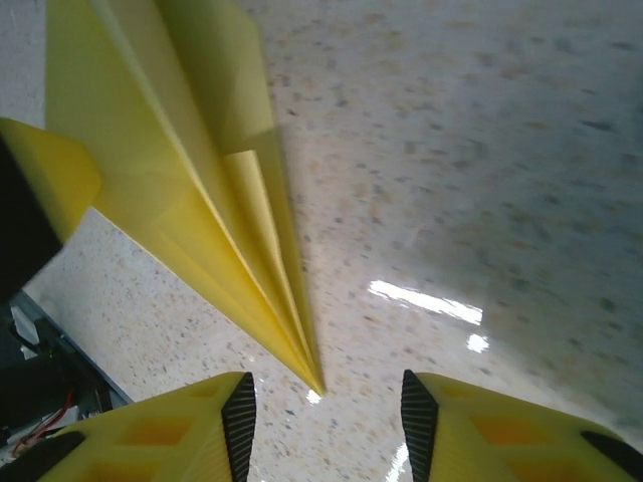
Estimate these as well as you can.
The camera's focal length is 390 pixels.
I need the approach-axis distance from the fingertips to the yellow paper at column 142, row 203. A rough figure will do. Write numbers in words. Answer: Six centimetres.
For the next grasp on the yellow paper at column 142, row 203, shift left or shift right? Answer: Left.
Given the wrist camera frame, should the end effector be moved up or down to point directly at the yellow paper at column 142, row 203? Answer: Up.
